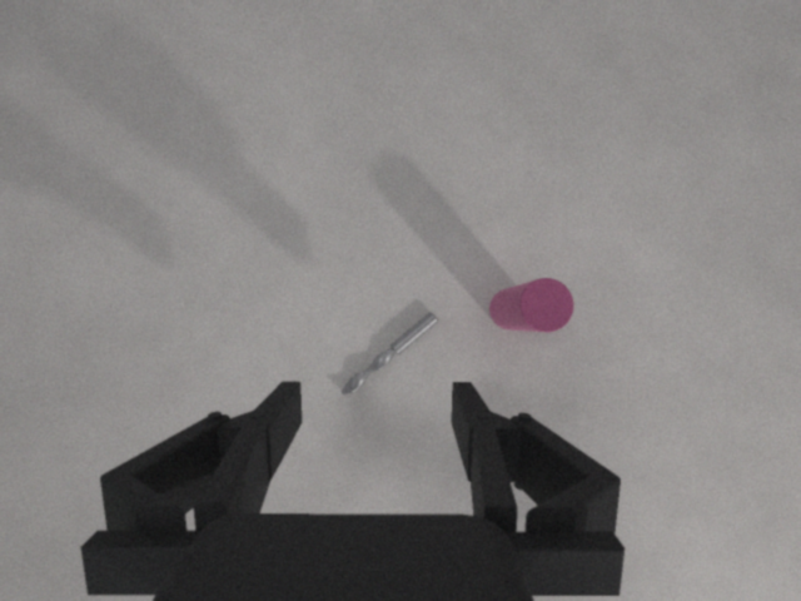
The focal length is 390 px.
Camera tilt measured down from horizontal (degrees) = 86
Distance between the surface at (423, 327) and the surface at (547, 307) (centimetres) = 7.7
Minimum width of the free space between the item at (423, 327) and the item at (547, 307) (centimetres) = 3.4
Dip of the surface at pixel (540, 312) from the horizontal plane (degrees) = 0
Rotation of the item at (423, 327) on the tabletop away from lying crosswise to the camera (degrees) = 40
